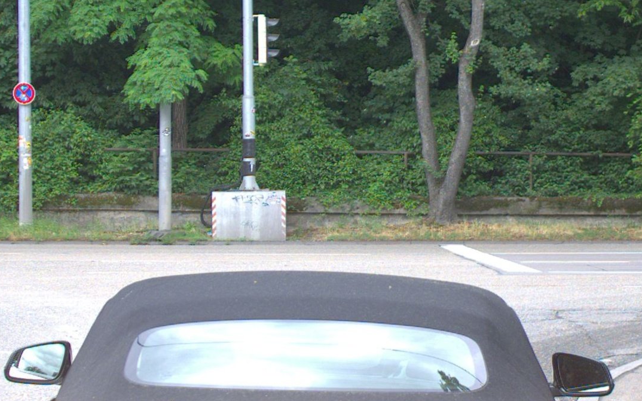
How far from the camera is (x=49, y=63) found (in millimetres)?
42380

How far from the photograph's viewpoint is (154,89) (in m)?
39.8

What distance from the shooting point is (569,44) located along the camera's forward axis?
42.2m

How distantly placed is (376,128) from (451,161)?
3.73 meters

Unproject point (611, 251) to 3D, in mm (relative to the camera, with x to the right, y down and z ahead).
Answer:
(5068, 888, 35732)

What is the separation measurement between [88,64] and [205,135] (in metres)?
3.28

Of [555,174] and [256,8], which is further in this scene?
[256,8]

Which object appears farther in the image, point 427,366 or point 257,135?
point 257,135

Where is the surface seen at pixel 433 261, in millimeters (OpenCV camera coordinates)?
(1807, 971, 32795)

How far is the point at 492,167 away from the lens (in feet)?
135

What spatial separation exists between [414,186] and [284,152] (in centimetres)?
269

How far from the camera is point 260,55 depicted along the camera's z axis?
40.9 metres

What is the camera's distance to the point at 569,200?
40.8 m

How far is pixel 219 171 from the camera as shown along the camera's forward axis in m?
41.6

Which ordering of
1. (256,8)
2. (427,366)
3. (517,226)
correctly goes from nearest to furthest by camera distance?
(427,366) < (517,226) < (256,8)

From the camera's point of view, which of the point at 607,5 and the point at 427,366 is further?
the point at 607,5

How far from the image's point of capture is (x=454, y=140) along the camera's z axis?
133 feet

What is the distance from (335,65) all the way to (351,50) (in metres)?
1.67

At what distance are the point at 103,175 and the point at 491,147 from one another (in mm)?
7845

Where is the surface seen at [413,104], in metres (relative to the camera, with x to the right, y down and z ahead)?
(1.94, -2.00, 42.91)

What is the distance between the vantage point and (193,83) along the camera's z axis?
128ft

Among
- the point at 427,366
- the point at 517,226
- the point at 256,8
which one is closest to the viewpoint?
the point at 427,366

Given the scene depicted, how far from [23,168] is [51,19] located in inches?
120
